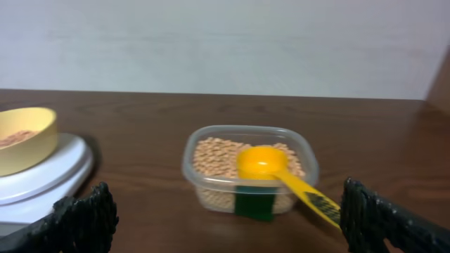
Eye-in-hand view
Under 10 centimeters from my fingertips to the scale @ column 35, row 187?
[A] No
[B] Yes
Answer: [A]
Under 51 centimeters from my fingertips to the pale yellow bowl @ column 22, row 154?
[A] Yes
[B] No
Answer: [A]
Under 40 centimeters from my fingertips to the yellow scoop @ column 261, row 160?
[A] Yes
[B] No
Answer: [A]
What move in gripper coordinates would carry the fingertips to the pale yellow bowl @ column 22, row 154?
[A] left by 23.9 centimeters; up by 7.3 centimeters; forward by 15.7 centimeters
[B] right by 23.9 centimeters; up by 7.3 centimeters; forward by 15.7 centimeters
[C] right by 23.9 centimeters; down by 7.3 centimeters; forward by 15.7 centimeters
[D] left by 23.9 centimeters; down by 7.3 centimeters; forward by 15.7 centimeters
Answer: [D]
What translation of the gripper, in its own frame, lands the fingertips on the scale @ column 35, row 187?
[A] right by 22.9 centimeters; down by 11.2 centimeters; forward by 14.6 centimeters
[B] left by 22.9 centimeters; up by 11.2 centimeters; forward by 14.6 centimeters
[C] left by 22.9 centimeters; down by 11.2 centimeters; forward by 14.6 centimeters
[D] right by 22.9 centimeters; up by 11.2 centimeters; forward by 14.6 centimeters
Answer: [C]
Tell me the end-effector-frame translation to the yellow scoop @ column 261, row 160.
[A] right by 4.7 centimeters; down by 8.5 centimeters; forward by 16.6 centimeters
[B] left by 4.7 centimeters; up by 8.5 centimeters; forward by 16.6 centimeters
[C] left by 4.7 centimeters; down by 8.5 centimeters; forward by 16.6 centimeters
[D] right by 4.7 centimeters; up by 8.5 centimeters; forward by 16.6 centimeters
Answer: [A]
